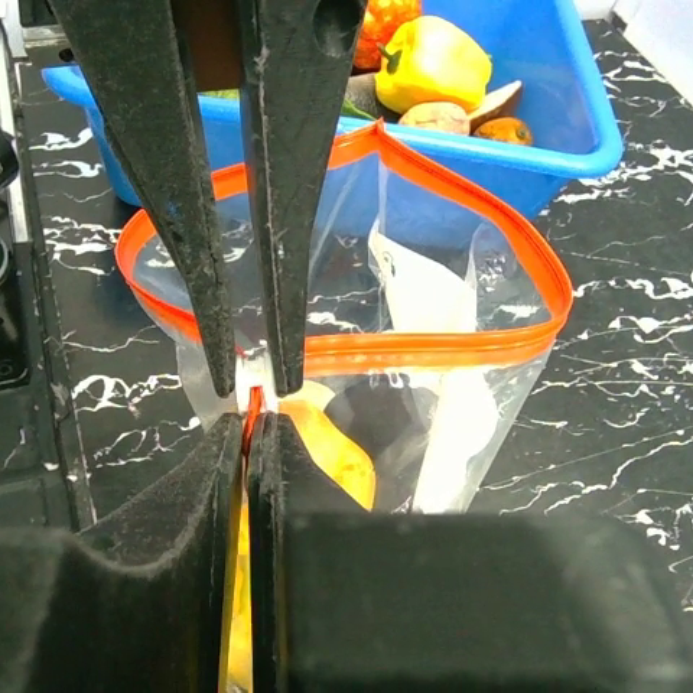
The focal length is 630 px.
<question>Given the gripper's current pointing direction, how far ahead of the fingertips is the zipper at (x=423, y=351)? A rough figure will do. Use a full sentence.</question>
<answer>Looking down the gripper's axis, the fingertips are behind the zipper at (x=423, y=351) by 3 centimetres.</answer>
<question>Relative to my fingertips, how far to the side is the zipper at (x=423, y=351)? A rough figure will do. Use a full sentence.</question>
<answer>The arm's lateral step to align the jaws with the zipper at (x=423, y=351) is 5 centimetres right.</answer>
